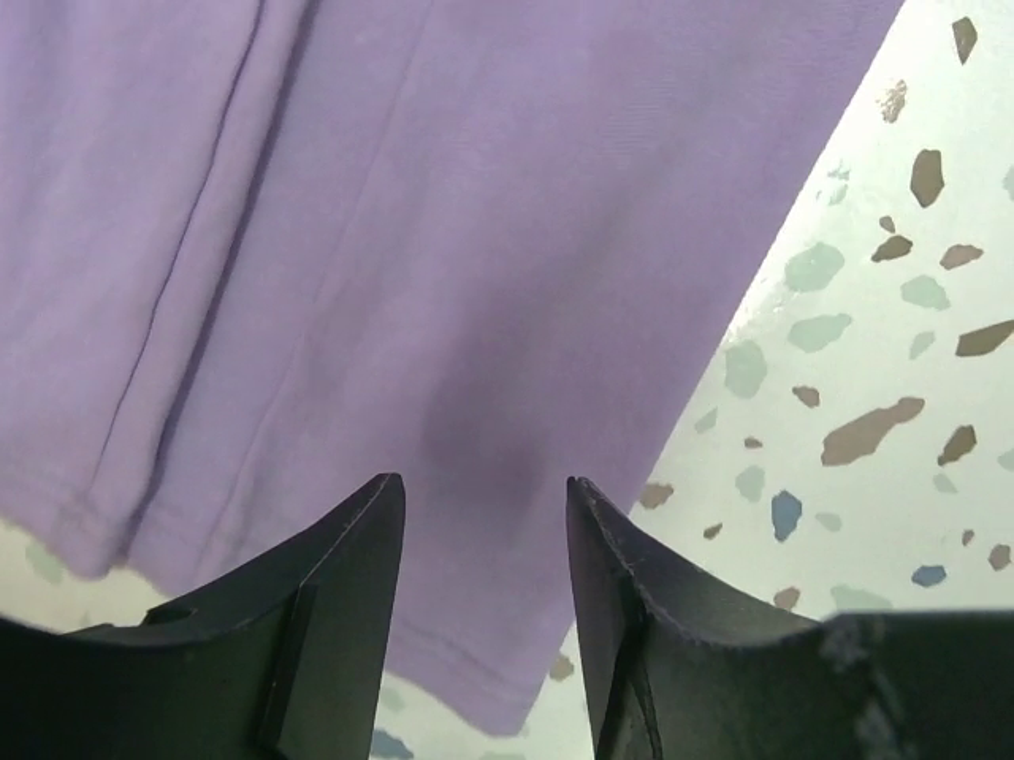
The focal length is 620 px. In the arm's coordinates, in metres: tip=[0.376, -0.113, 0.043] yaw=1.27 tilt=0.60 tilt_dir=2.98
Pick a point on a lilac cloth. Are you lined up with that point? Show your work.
Lilac cloth: at (518, 201)
Where the gripper would land if it went straight down: (498, 440)
Error right in the image: about 0.006 m
Error up in the image: about 0.067 m
Image right, in the arm's axes = (cos(yaw), sin(yaw)) = (cos(1.27), sin(1.27)) = (0.296, 0.955)
Image up, in the arm's axes = (-sin(yaw), cos(yaw)) = (-0.955, 0.296)
Move = error right * image right + error up * image up = 0.006 * (0.296, 0.955) + 0.067 * (-0.955, 0.296) = (-0.062, 0.026) m
New position = tip + move = (0.376, -0.113) + (-0.062, 0.026) = (0.314, -0.087) m
Distance to move = sqrt((-0.062)^2 + 0.026^2) = 0.067 m
Lined up (within 0.02 m)? 0.067 >= 0.02, so no
